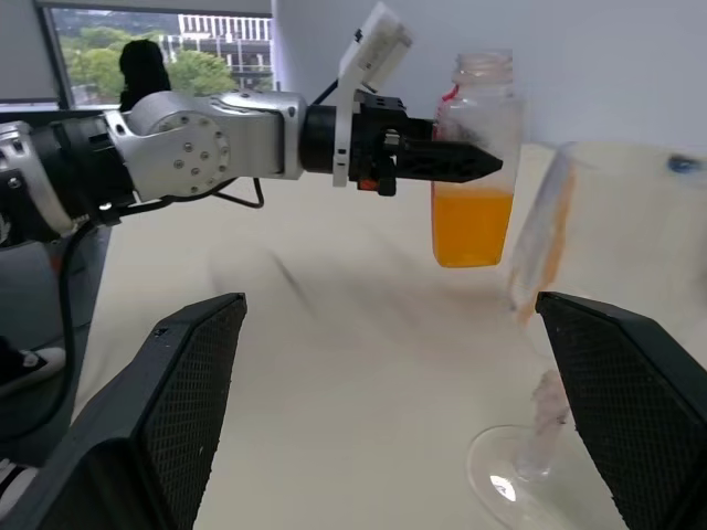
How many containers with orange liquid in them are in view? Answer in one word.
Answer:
One
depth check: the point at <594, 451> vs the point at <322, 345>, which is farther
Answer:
The point at <322, 345>.
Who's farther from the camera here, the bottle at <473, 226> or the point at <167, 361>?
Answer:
The bottle at <473, 226>.
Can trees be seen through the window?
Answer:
Yes, green trees.
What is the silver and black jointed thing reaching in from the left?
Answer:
It is a robot arm with a gripper on its end.
